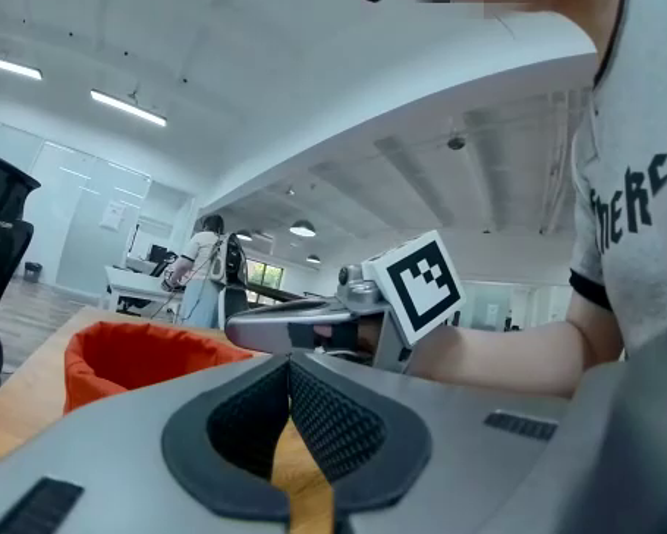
Query: Any idea how far the spot at pixel x=307, y=185 is from the container at pixel x=137, y=358 in cm?
Result: 445 cm
Query: distance from camera to the spot at pixel x=415, y=301 in cm?
Result: 16 cm
Query: I want to know how far the spot at pixel x=106, y=228 is from the camera. Measure in cm.
Result: 250 cm
Query: The container at pixel x=137, y=358 vs the spot at pixel x=235, y=373, which is nearer the lens?
Result: the spot at pixel x=235, y=373
Query: Along the viewing direction, how far away is the spot at pixel x=307, y=185 in cm?
Result: 426 cm
Query: Can you tell how far the spot at pixel x=393, y=160 is from the camera in cm?
Result: 322 cm
